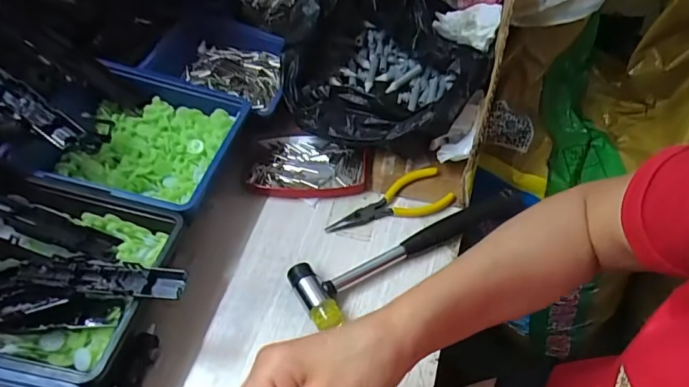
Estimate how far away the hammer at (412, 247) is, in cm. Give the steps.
Edge pixels: (292, 288), (526, 204)
Physical span parallel to the image plane ~ 23.2 cm
Apparent span = sqrt((526 - 292)**2 + (288 - 204)**2) = 249 px
Focal length ~ 470 px
Distance from the camera = focal length * physical span / apparent span = 470 * 23.2 / 249 = 43.8 cm
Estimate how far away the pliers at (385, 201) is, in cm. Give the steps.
Edge pixels: (325, 228), (455, 194)
Physical span parallel to the image plane ~ 13.5 cm
Apparent span = sqrt((455 - 325)**2 + (228 - 194)**2) = 134 px
Distance from the camera = focal length * physical span / apparent span = 470 * 13.5 / 134 = 47.4 cm
